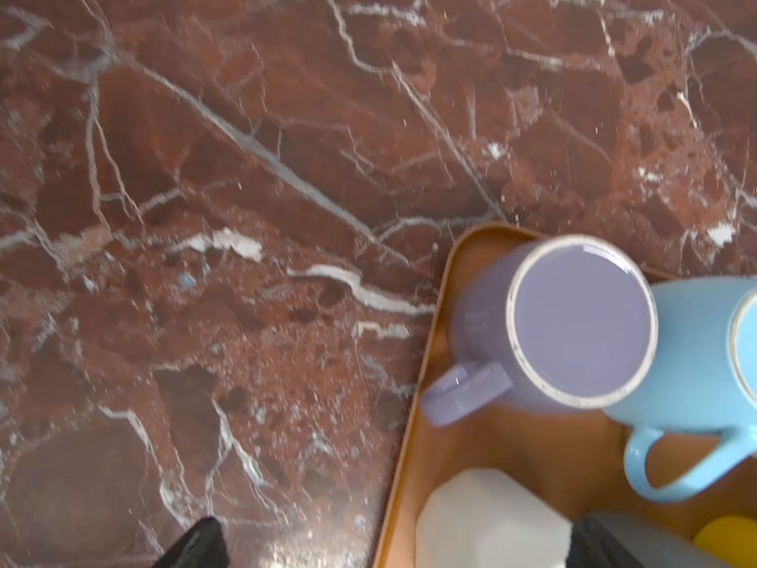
If you listed the objects in the order a Hebrew reader scans a line, which comes last, the purple handle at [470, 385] or the blue mug?
[A] the blue mug
[B] the purple handle
[B] the purple handle
Should a stitched panorama frame go on the left or right edge to reveal more space on the blue mug's side of the gripper?
[A] right
[B] left
[A] right
